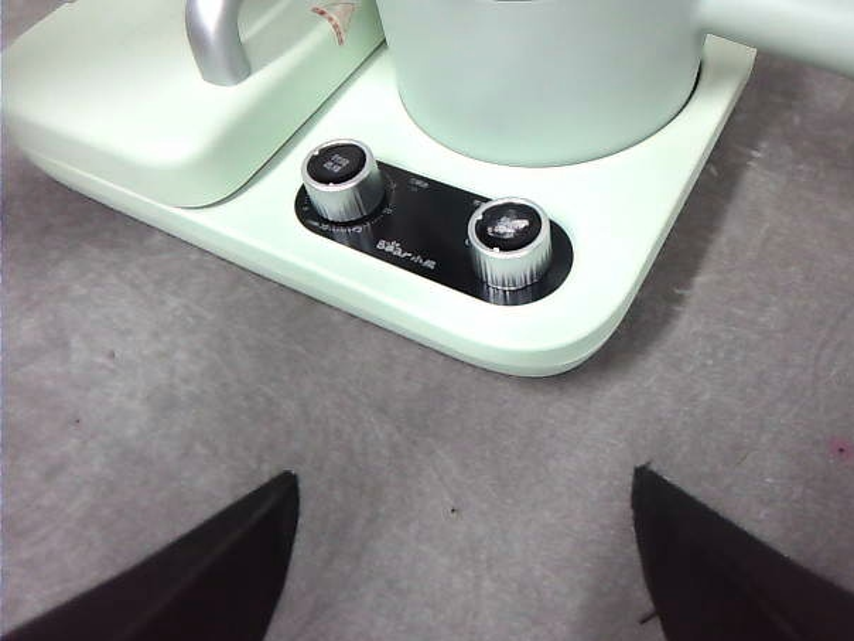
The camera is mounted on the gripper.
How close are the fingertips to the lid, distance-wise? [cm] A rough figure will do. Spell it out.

twenty-nine centimetres

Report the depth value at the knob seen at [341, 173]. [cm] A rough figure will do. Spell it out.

twenty-eight centimetres

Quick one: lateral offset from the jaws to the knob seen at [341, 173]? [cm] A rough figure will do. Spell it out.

left: five centimetres

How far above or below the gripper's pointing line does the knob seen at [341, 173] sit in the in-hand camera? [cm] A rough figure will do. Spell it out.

up: four centimetres

